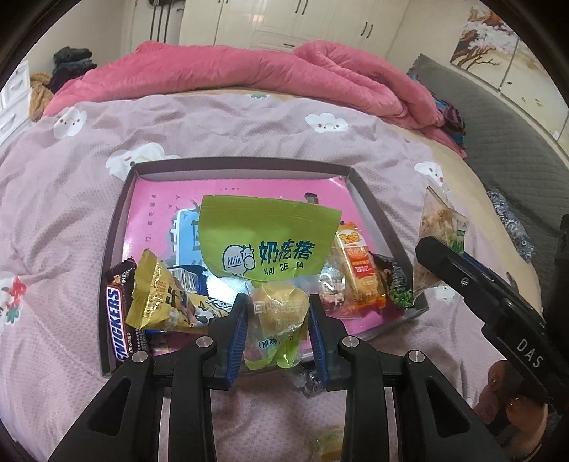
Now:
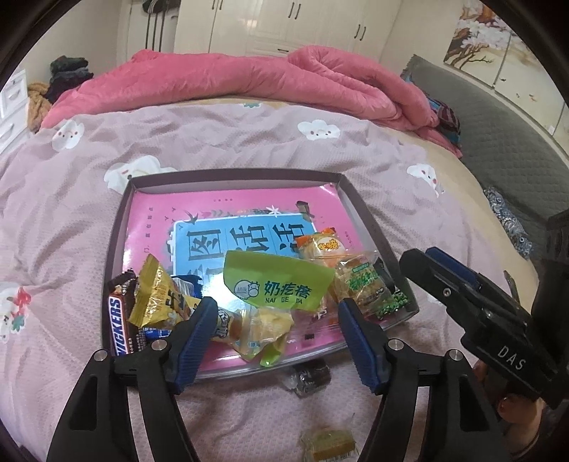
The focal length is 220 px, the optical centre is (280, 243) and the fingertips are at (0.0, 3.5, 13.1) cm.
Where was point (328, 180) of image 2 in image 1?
[337, 173]
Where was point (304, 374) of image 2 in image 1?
[313, 372]
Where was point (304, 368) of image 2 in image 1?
[313, 365]
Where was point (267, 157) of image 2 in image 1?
[275, 147]
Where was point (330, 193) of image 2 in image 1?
[339, 186]
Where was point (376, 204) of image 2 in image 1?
[385, 199]
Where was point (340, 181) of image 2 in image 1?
[349, 174]
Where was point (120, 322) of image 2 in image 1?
[118, 315]
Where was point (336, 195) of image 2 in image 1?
[346, 189]
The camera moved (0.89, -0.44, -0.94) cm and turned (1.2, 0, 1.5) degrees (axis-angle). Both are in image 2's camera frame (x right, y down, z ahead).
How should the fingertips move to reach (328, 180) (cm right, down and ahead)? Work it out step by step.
Match in image 1: (337, 173)
Lens distortion: small
With the camera's turn undone = (337, 173) rotated by (-1.2, 0, -1.5) degrees = (335, 177)
Parallax in x = 335 - 328 = 7 px, too small to triangulate
Depth by eye ≈ 31.5 cm
Right of the camera ≈ 7.2 cm
Down from the camera ≈ -9.5 cm
From the fingertips = (right, down, depth) - fingertips = (7.2, -9.5, 31.5) - (0.0, 3.5, 13.1) = (7.2, -13.0, 18.4) cm
Between the fingers? no
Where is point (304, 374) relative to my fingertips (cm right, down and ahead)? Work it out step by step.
Match in image 1: (313, 372)
Lens distortion: too large to triangulate
Depth by eye ≈ 15.7 cm
Right of the camera ≈ 2.0 cm
Down from the camera ≈ 10.8 cm
From the fingertips = (right, down, depth) - fingertips = (2.0, 10.8, 15.7) - (0.0, 3.5, 13.1) = (2.0, 7.3, 2.6) cm
Between the fingers? no
